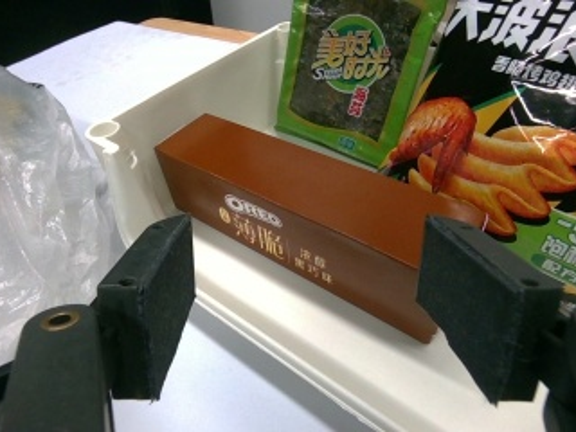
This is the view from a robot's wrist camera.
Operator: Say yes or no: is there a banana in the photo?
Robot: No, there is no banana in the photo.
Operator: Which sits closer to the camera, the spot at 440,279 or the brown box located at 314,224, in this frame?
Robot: spot at 440,279
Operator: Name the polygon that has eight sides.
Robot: An octagon
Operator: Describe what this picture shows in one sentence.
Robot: A gripper with two black jaws is positioned near a brown Oreo box in a white tray, with colourful snack packets behind it and a clear plastic bag to the left.
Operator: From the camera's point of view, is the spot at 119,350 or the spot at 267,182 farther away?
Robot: spot at 267,182
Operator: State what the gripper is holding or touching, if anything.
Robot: Nothing, as far as can be seen
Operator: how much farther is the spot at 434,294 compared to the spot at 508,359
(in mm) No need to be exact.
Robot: 25
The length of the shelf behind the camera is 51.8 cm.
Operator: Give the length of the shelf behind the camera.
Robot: 51.8 cm
